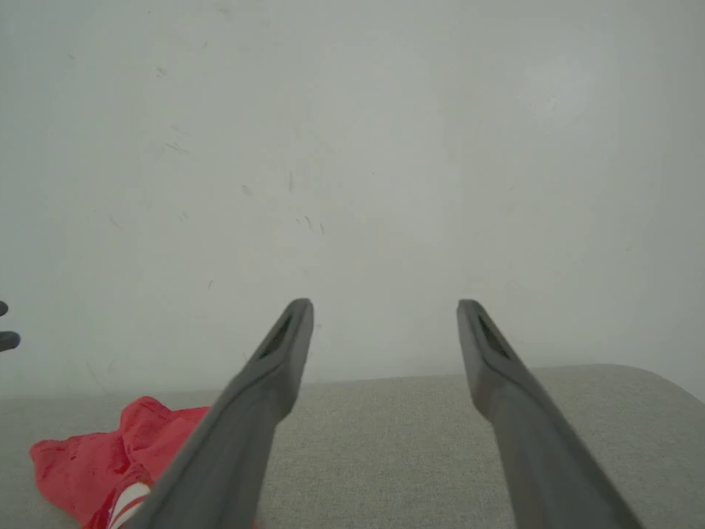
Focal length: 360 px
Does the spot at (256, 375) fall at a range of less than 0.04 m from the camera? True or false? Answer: false
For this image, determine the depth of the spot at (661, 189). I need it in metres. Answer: 0.429 m
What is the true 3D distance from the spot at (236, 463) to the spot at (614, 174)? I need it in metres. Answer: 0.532 m
